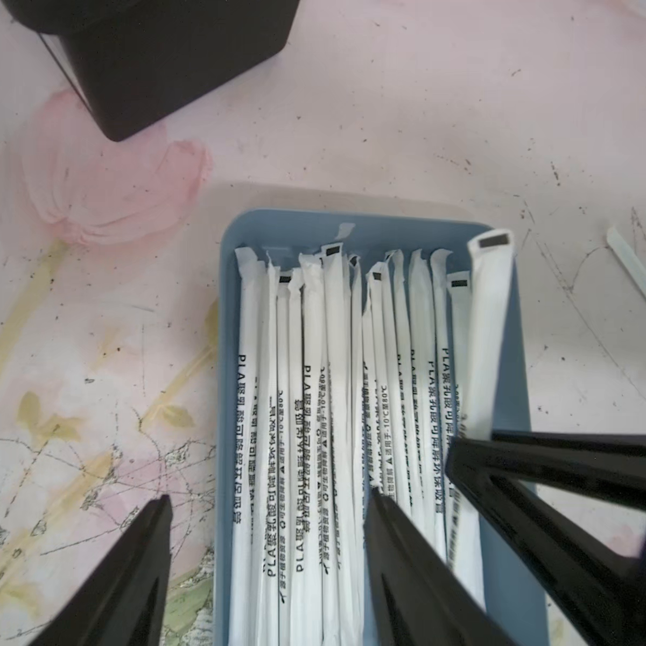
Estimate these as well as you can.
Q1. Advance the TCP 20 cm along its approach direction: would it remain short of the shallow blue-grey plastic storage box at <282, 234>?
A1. no

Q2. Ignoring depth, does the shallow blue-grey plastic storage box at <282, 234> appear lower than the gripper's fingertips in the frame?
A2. no

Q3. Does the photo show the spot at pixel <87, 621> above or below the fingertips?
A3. below

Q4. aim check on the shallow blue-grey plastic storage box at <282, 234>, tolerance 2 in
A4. yes

